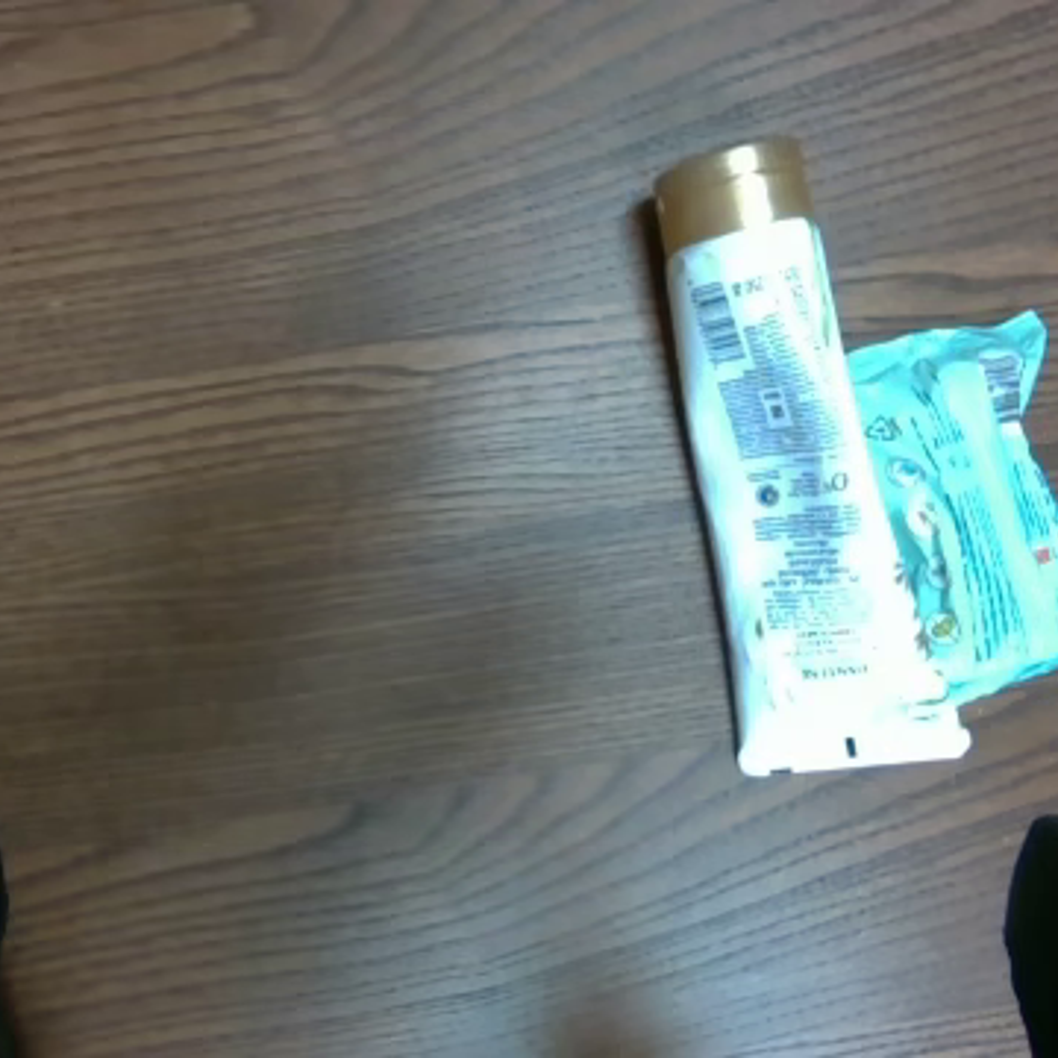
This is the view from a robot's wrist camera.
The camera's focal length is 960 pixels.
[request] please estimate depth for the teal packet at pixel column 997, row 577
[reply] 31.9 centimetres
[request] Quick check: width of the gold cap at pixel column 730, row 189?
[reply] 2.5 centimetres
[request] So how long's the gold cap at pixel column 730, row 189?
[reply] 4.6 centimetres
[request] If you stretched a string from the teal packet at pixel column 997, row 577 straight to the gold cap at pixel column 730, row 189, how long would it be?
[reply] 15.6 centimetres
